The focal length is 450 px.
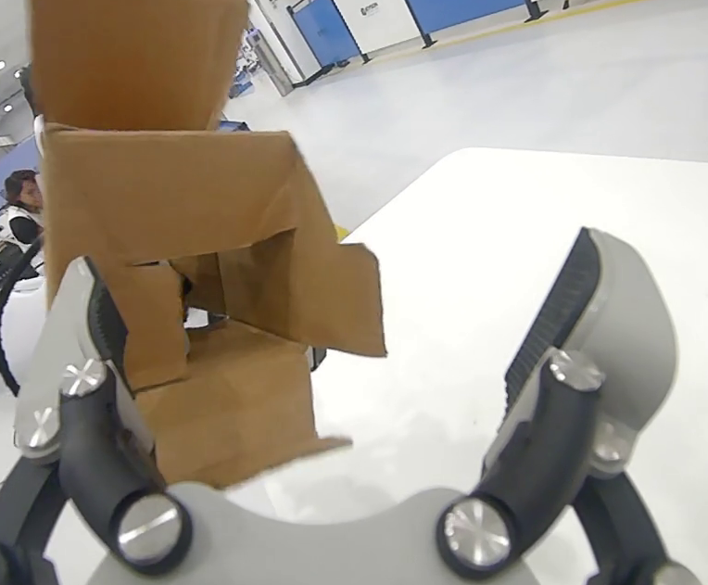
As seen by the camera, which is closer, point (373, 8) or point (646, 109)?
point (646, 109)

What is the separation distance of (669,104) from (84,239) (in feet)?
7.417

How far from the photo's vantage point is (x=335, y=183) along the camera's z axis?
3006 mm

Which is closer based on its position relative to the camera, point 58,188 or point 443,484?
point 58,188

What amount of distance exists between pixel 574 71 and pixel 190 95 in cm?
287.7

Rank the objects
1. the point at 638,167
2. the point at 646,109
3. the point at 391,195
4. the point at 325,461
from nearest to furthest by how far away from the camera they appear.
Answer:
the point at 325,461
the point at 638,167
the point at 646,109
the point at 391,195

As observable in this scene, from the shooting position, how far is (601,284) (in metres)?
0.084

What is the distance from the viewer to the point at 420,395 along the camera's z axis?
1.561 feet

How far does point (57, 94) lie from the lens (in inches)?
5.25

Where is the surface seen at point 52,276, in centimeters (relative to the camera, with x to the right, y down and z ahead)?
(-9.1, -0.4, 12.5)

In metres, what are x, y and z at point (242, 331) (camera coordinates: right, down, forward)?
(-0.046, 0.017, 0.189)

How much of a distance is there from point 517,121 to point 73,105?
2.523 metres

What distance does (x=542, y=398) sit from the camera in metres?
0.078

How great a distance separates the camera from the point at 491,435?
0.410 m

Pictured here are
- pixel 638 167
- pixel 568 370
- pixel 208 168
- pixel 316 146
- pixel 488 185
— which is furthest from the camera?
pixel 316 146

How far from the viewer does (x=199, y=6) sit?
0.133m

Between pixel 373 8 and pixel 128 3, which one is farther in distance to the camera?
pixel 373 8

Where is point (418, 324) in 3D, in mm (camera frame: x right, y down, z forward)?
(81, 36, 552)

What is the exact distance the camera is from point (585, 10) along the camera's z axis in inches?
121.26

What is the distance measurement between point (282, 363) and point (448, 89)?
3550mm

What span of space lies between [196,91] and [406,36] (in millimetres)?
5123

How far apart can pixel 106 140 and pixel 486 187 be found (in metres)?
0.656

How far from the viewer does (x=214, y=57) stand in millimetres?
150
